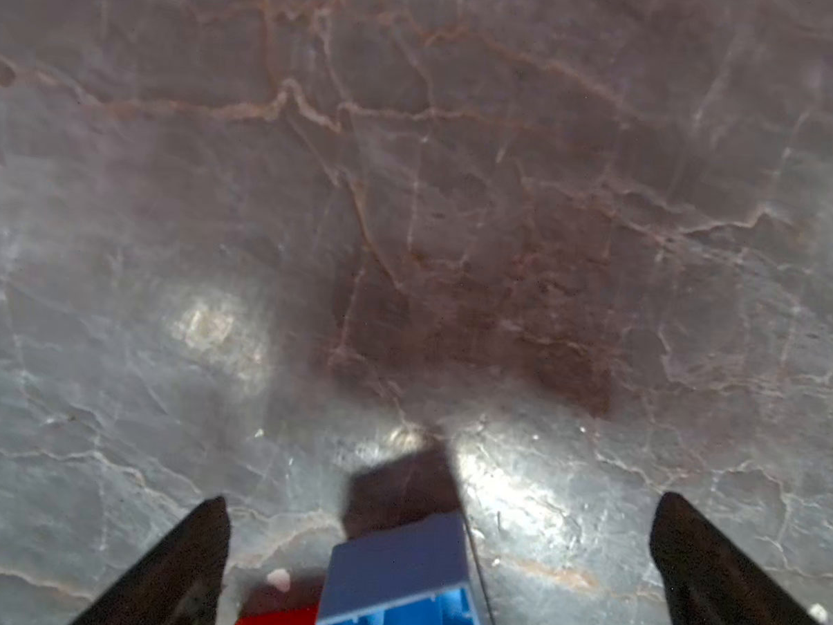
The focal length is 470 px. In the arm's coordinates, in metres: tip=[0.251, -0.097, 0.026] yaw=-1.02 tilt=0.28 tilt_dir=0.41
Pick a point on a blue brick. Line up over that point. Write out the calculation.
Blue brick: pixel (406, 599)
Where the gripper would land: (432, 463)
Offset right in the image ≈ -0.006 m
Offset up in the image ≈ -0.012 m
Image right, in the arm's axes = (cos(yaw), sin(yaw)) = (cos(-1.02), sin(-1.02)) = (0.523, -0.852)
Image up, in the arm's axes = (-sin(yaw), cos(yaw)) = (0.852, 0.523)
Move = offset right × image right + offset up × image up = -0.006 × (0.523, -0.852) + (-0.012) × (0.852, 0.523) = (-0.013, -0.001) m
New position = tip + move = (0.251, -0.097) + (-0.013, -0.001) = (0.238, -0.098) m
Length of the move = √((-0.013)² + (-0.001)²) = 0.013 m
Already lined up (within 0.02 m)? 0.013 < 0.02, so yes
